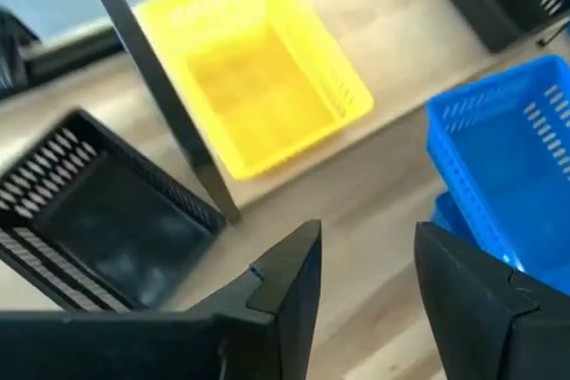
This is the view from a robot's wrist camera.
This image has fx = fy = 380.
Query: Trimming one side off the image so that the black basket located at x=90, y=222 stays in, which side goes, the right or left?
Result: right
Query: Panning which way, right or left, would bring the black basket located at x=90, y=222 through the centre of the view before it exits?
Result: left
